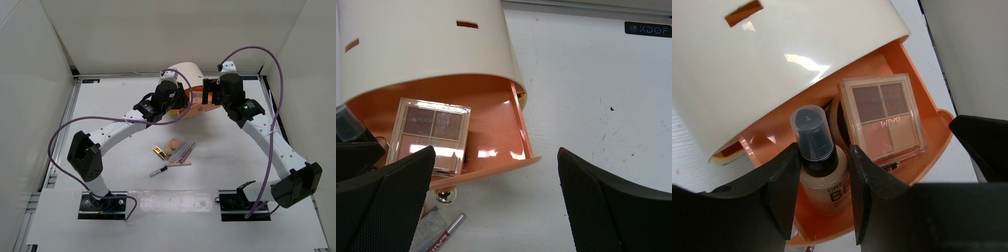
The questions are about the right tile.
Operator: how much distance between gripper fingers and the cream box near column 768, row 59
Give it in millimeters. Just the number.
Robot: 66
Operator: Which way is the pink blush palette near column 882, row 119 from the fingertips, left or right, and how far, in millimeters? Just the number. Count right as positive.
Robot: +43
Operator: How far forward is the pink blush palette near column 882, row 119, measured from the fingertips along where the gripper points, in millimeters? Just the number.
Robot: 30
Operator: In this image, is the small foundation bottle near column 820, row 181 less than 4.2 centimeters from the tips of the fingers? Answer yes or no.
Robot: yes
